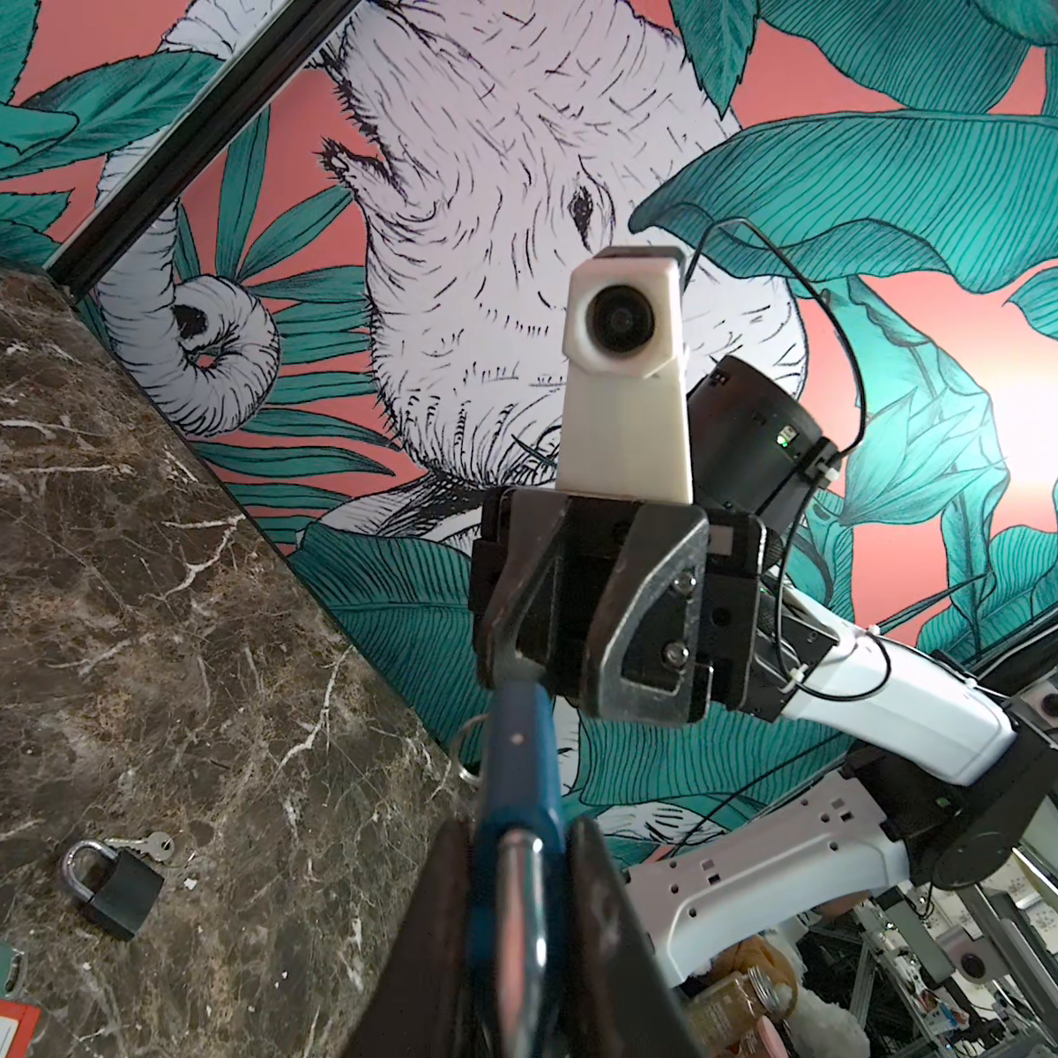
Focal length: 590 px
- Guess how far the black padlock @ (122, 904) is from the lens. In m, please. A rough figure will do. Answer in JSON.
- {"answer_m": 0.30}
